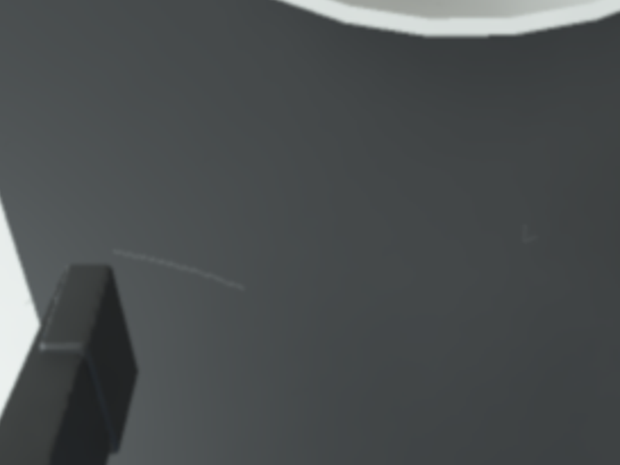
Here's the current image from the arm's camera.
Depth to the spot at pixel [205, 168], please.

Approximately 0.217 m.

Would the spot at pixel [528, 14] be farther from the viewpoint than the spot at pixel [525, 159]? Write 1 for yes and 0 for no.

0

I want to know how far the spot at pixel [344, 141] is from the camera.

Approximately 0.212 m.

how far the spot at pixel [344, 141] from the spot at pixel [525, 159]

Approximately 0.041 m.

